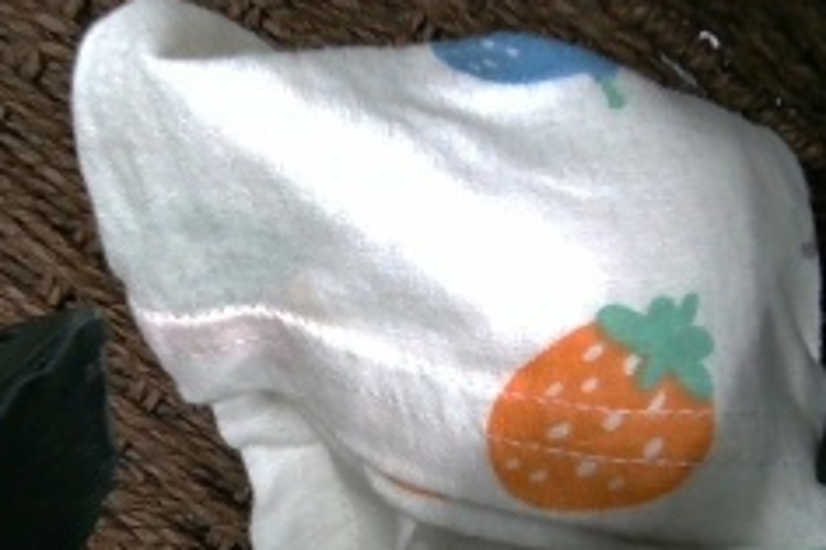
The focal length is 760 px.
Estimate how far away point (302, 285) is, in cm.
9.7
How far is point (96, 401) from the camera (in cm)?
8.8
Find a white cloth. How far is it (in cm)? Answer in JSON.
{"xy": [456, 275], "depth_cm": 8.9}
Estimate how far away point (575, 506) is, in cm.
9.1
